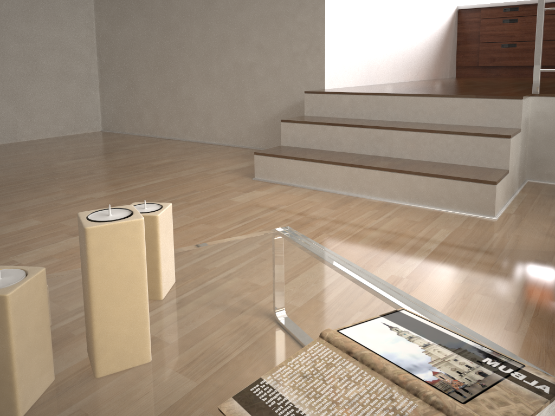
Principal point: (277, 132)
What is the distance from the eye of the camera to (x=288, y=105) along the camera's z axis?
329cm

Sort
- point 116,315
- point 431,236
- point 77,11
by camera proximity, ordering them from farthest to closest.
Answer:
point 77,11
point 431,236
point 116,315

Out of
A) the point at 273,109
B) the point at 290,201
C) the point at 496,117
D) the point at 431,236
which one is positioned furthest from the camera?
the point at 273,109

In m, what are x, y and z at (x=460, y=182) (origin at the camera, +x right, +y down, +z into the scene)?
(0.74, 0.21, 1.92)

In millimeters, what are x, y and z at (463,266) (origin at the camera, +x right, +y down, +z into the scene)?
(559, 406, 1430)

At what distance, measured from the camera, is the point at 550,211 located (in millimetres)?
1949

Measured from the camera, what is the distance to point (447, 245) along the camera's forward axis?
5.24 ft

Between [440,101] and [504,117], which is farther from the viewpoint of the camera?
[440,101]

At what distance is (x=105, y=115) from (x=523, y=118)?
3.63m

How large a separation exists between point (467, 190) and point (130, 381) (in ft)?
5.43

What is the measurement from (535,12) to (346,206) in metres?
4.04

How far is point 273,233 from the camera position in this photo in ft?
3.35

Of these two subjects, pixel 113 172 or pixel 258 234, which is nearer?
pixel 258 234

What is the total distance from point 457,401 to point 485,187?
1.58 metres

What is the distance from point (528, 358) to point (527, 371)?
23.2 inches

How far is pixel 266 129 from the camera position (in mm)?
3423

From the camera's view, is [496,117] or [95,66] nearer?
[496,117]

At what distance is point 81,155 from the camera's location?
3.32 metres

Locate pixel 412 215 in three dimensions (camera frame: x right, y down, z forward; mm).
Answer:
(548, 337, 1922)

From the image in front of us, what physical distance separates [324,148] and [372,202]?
539mm

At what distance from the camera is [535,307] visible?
1.18 meters

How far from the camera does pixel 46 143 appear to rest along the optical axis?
390cm

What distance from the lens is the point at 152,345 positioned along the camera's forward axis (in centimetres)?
61
